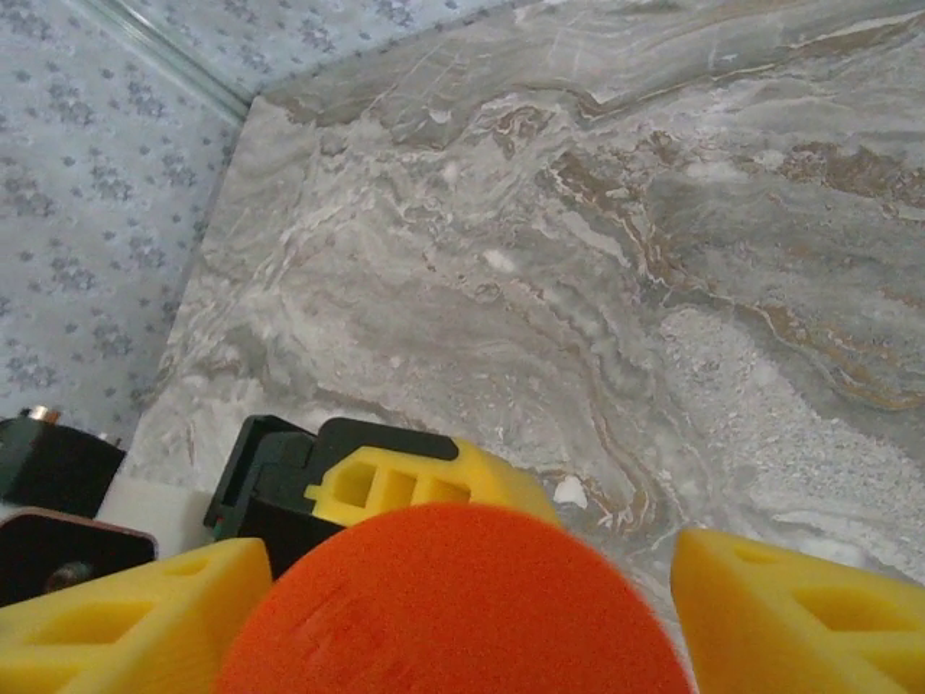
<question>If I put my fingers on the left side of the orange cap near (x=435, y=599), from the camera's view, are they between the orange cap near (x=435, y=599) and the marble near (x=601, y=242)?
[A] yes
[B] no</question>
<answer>B</answer>
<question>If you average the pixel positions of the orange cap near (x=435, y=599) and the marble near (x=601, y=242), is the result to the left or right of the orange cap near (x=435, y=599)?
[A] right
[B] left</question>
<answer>A</answer>
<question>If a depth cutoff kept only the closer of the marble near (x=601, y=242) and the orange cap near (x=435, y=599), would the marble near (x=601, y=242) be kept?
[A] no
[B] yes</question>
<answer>A</answer>
